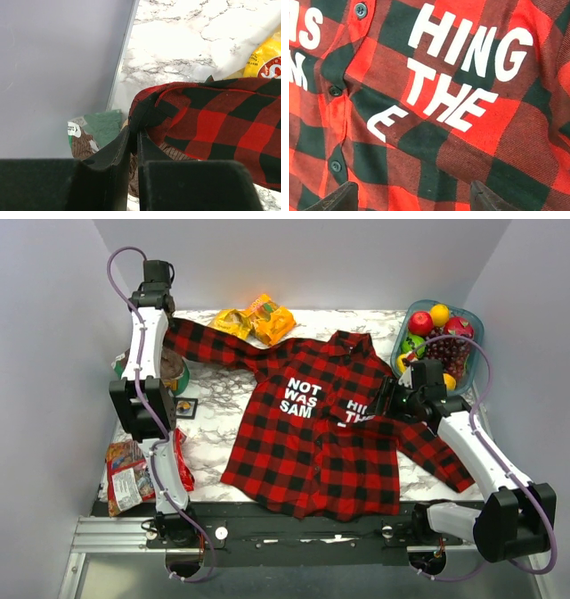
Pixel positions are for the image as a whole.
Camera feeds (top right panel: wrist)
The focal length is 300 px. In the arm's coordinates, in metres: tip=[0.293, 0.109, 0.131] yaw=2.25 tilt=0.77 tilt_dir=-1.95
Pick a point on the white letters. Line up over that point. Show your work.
White letters: pixel (480, 56)
Going straight down, the gripper lands at: (458, 156)
Gap right in the image ≈ 0.003 m
Gap up in the image ≈ 0.069 m
Image right, in the arm's axes = (cos(yaw), sin(yaw)) = (cos(2.25), sin(2.25)) = (-0.628, 0.778)
Image up, in the arm's axes = (-sin(yaw), cos(yaw)) = (-0.778, -0.628)
Move = gap right · image right + gap up · image up = 0.003 · (-0.628, 0.778) + 0.069 · (-0.778, -0.628) = (-0.056, -0.041) m
New position = tip + move = (0.293, 0.109) + (-0.056, -0.041) = (0.237, 0.068) m
Length of the move = √((-0.056)² + (-0.041)²) = 0.069 m
Lined up before the move (within 0.02 m)? 0.069 ≥ 0.02, so no
